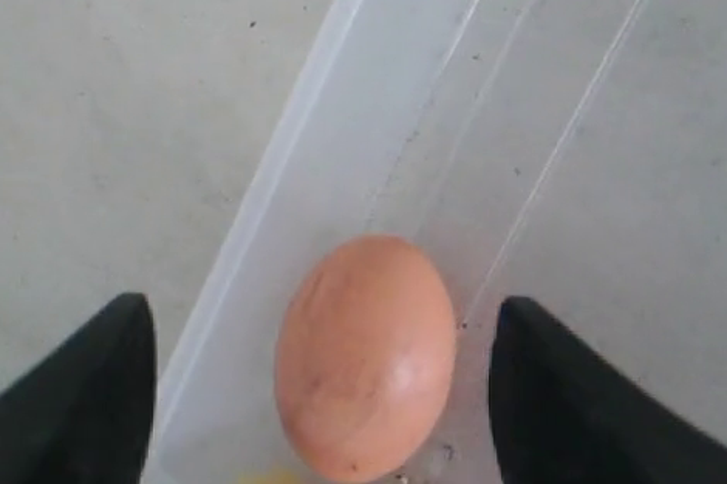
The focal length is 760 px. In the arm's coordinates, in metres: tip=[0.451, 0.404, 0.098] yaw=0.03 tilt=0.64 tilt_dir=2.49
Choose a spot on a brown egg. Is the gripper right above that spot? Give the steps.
Brown egg: pixel (367, 344)
Where the gripper would land: (456, 297)
Offset right in the image ≈ -0.017 m
Offset up in the image ≈ -0.010 m
Image right, in the arm's axes = (cos(yaw), sin(yaw)) = (cos(0.03), sin(0.03)) = (1.000, 0.030)
Image up, in the arm's axes = (-sin(yaw), cos(yaw)) = (-0.030, 1.000)
Move = offset right × image right + offset up × image up = -0.017 × (1.000, 0.030) + (-0.010) × (-0.030, 1.000) = (-0.017, -0.011) m
New position = tip + move = (0.451, 0.404) + (-0.017, -0.011) = (0.434, 0.393) m
Length of the move = √((-0.017)² + (-0.011)²) = 0.02025 m
Lined up (within 0.02 m)? 0.02025 ≥ 0.02, so no
